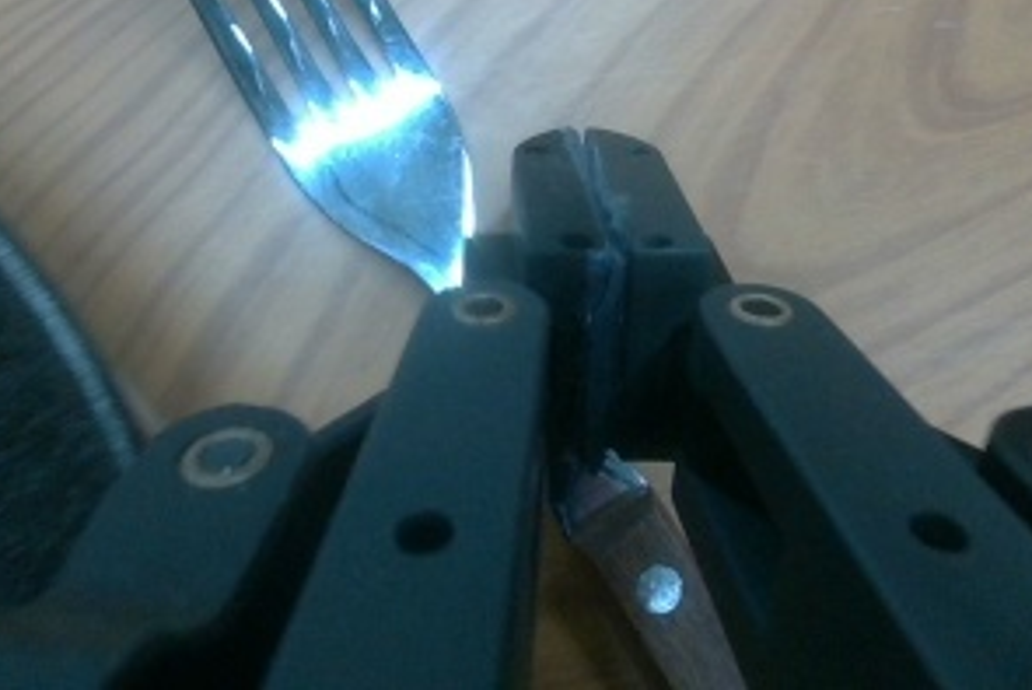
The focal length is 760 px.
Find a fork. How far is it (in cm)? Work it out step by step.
Location: (362, 127)
Endpoints: (243, 93), (389, 4)
Size in the image = √((389 - 243)² + (93 - 4)²) = 171 px
Physical size ≈ 2.4 cm
Distance from the camera = focal length · physical size / size in the image = 760 · 2.4 / 171 = 10.7 cm
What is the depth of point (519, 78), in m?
0.110
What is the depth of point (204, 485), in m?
0.059
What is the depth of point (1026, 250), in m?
0.120
